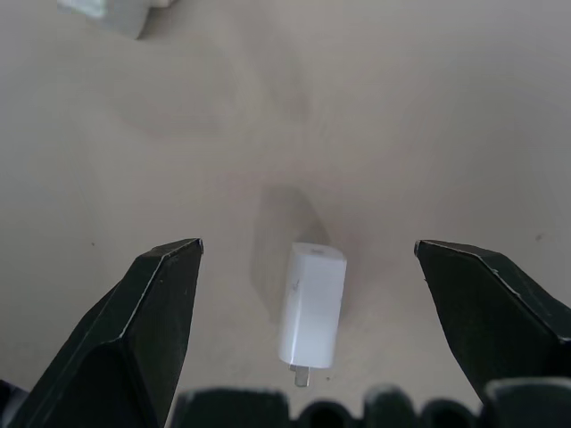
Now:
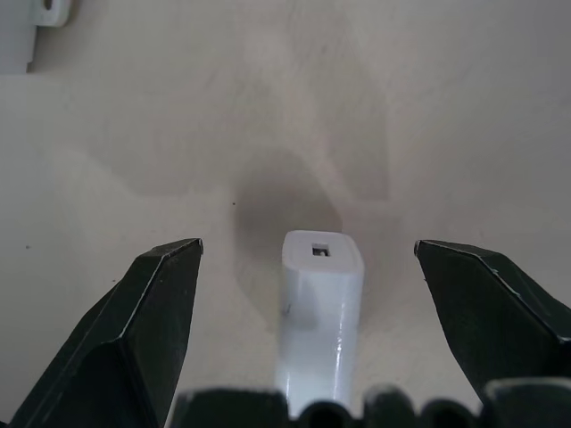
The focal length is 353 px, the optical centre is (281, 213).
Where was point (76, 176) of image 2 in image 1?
[123, 186]
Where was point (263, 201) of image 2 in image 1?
[263, 215]
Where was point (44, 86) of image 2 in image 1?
[112, 121]
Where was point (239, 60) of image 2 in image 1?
[255, 116]
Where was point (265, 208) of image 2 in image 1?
[264, 220]
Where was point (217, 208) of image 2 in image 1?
[228, 218]
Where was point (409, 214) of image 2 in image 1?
[366, 230]
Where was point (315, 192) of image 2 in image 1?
[301, 210]
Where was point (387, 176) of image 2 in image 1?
[352, 202]
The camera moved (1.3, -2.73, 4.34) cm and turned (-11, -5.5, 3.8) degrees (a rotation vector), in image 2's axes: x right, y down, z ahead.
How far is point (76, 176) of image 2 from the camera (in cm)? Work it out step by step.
In image 1: (123, 186)
Lens distortion: small
Corrected for the turn = (123, 186) rotated by (11, 5.5, -3.8) degrees = (154, 128)
Disparity in x = 154 - 76 = 78 px
Pixels from centre = 154 - 281 = -127 px
Depth = (focal length * move right - pixels from centre * move ahead) / disparity = (353 * 1.3 - (-127) * 4.34) / 78 = (458.9 - (-551.18)) / 78 = 1010.08 / 78 = 12.9 cm
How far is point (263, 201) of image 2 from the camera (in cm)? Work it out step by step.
In image 1: (263, 215)
Lens distortion: small
Corrected for the turn = (263, 215) rotated by (11, 5.5, -3.8) degrees = (295, 147)
Disparity in y = 147 - 201 = -54 px
Pixels from centre = 147 - 213 = -66 px
Depth = (focal length * move down - pixels from centre * move ahead) / disparity = (353 * (-2.73) - (-66) * 4.34) / (-54) = (-963.69 - (-286.44)) / (-54) = -677.25 / (-54) = 12.5 cm
